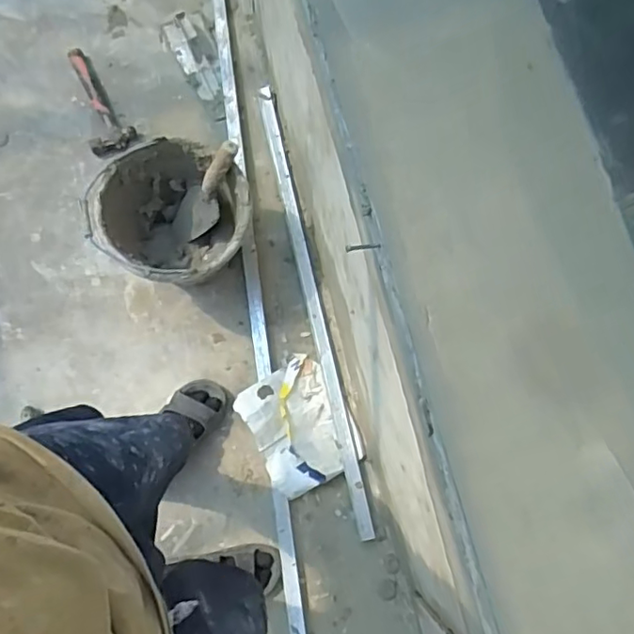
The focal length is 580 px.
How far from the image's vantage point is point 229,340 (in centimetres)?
123.8

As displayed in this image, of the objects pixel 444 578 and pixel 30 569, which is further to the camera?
pixel 444 578

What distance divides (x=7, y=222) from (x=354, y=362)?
0.835 meters

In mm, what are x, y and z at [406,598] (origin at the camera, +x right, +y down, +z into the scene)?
(174, 546, 1122)

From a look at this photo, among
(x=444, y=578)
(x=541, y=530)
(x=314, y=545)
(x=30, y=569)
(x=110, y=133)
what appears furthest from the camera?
(x=110, y=133)

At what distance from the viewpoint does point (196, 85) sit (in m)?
1.346

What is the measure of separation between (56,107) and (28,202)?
252mm

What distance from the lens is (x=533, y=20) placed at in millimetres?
549

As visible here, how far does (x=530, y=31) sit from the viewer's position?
21.33 inches

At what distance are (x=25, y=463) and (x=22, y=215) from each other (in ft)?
3.351

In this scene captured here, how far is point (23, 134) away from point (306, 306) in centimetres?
79.1

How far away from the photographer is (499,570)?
44.7cm

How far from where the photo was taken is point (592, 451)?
1.497 ft

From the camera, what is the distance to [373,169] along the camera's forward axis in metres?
0.515

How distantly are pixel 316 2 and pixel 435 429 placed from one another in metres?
0.408

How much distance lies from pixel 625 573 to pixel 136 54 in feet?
4.592

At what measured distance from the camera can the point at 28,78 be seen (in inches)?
54.60

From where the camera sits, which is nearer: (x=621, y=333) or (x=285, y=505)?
(x=621, y=333)

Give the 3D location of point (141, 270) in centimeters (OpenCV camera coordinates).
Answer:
(-32.5, -8.6, 107.2)

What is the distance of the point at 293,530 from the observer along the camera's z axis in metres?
1.147

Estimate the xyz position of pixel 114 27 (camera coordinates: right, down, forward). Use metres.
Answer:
(-0.475, -0.677, 1.355)

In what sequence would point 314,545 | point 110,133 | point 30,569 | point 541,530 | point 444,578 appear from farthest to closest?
point 110,133
point 314,545
point 444,578
point 541,530
point 30,569

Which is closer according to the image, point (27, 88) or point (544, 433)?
point (544, 433)
